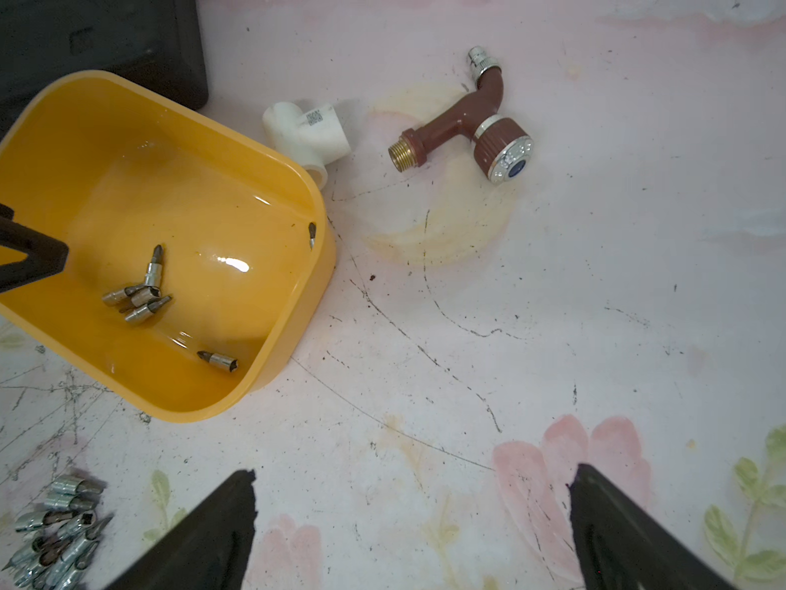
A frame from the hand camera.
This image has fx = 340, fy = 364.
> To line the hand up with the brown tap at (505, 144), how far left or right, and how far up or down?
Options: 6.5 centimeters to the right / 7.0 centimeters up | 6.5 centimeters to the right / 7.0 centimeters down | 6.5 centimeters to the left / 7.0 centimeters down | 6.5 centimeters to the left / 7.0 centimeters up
6.5 centimeters to the right / 7.0 centimeters up
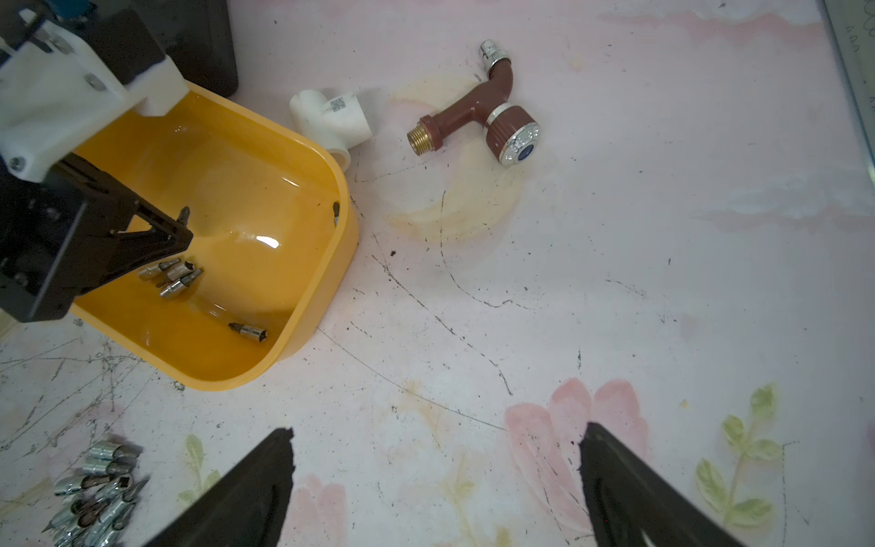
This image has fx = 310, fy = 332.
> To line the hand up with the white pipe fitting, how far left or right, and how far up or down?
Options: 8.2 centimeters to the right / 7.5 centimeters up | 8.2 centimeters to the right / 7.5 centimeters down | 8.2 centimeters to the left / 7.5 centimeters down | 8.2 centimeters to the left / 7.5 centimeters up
8.2 centimeters to the left / 7.5 centimeters up
